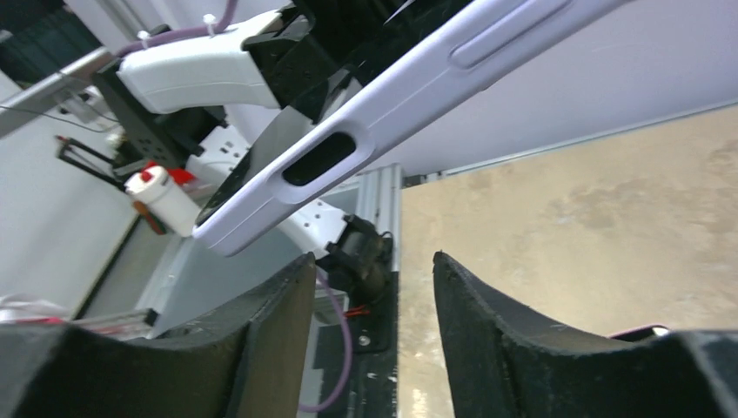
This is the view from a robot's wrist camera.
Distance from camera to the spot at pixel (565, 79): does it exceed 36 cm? Yep
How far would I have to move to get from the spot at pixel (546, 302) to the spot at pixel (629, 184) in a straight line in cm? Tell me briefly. Just about 23.4 cm.
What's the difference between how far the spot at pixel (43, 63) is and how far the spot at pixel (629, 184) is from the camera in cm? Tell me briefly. Around 174.8 cm deeper.
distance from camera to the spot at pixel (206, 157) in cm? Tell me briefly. Depth: 41.7 cm.
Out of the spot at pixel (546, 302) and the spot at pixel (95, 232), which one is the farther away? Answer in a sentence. That's the spot at pixel (95, 232).
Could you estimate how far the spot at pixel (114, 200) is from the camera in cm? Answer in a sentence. Its depth is about 265.5 cm.
